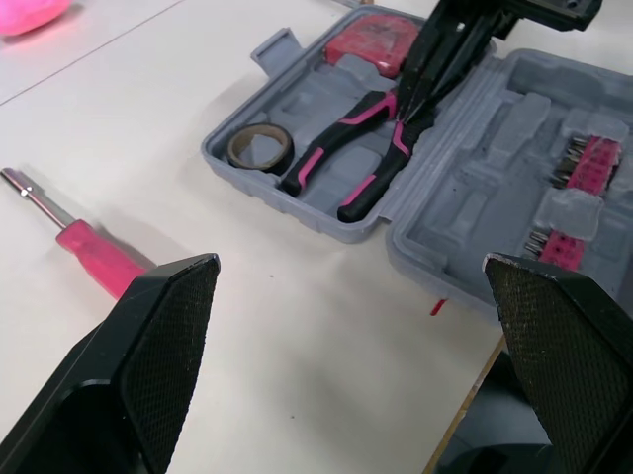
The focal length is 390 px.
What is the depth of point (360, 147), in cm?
24.3
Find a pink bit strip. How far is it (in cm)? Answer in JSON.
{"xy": [390, 103], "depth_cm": 24.9}
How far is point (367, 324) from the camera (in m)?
0.183
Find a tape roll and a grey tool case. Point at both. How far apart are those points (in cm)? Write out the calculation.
Tape roll: at (240, 140), depth ≈ 24.9 cm
Grey tool case: at (473, 192), depth ≈ 21.5 cm
Offset in the image plane ≈ 14.2 cm
Depth offset = 24.9 − 21.5 = 3.4 cm
Straight-line distance = √(offset in the image plane² + depth offset²) = √(14.2² + 3.4²) = 14.6 cm
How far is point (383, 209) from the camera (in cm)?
20.0
